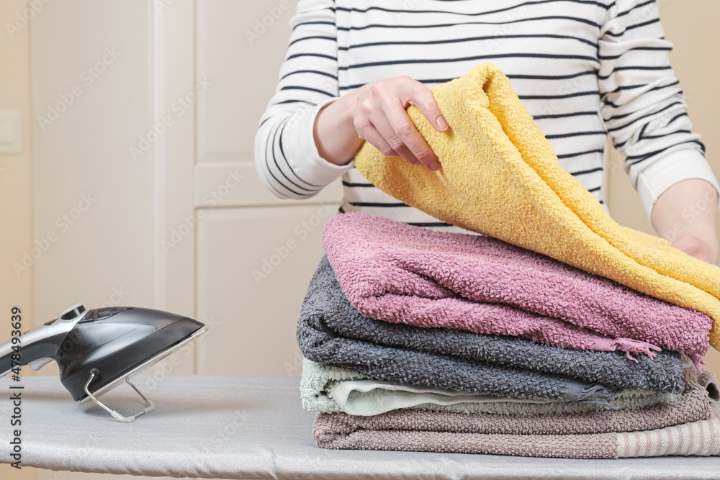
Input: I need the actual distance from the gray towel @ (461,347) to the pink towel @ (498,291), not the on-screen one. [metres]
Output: 0.066
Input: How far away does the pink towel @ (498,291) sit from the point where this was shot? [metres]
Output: 0.932
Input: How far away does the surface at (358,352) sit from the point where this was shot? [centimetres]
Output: 93.3
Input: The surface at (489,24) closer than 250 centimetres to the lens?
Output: yes
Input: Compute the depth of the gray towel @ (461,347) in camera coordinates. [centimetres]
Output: 93.6
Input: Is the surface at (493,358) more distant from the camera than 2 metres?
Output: no
